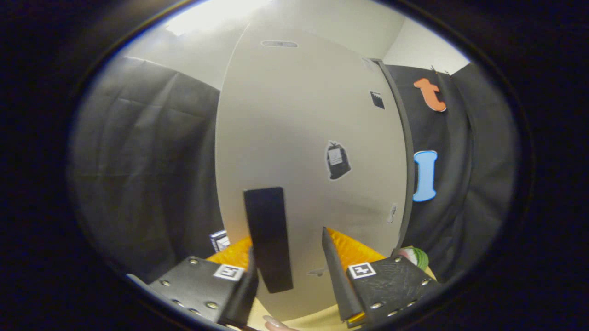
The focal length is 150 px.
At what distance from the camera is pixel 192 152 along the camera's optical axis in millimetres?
738

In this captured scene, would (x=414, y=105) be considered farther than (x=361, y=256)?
Yes

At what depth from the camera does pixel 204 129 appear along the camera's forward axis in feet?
2.665

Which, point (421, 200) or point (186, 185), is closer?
point (421, 200)

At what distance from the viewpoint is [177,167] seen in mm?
646

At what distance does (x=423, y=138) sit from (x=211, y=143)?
1251 mm

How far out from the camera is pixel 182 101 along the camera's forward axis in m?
0.596

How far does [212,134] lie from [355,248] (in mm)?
1072

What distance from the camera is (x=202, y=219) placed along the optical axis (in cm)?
77.2

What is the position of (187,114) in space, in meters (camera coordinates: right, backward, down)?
(-0.666, -0.664, -0.393)

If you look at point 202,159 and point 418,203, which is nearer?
point 418,203

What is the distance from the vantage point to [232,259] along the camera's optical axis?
81 millimetres

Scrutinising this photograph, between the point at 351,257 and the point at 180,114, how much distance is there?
100.0 cm

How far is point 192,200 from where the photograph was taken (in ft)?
2.365

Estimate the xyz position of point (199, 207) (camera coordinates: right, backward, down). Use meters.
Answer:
(-0.618, -0.766, 0.257)

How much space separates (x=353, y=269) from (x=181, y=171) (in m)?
0.924

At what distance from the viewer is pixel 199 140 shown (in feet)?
2.583
